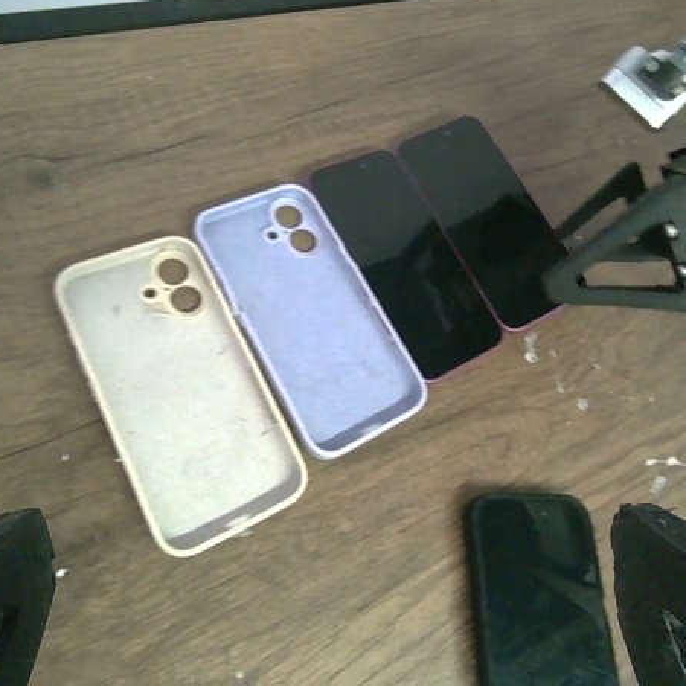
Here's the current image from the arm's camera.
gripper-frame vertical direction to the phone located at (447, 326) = down
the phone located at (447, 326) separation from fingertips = 0.27 meters
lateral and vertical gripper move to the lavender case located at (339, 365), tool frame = right: 0.01 meters / down: 0.09 meters
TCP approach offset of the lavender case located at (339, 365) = 0.22 meters
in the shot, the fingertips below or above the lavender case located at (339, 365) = below
